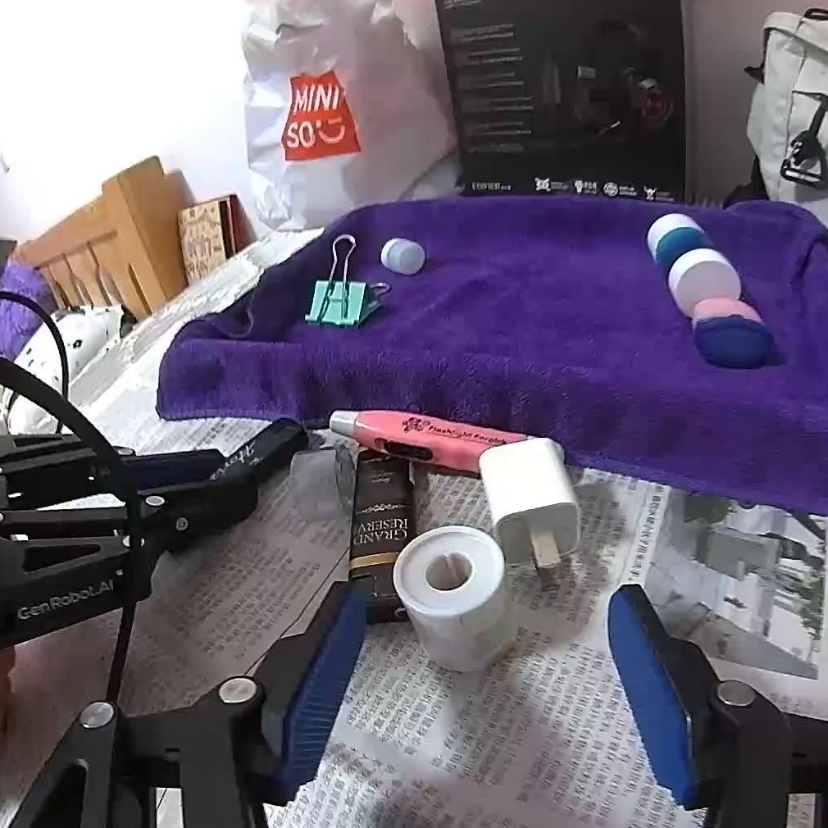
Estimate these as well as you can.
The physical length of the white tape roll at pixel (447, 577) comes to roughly 1.6 inches.
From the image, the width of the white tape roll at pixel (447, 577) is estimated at 1.0 inches.
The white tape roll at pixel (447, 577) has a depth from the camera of 5.2 inches.
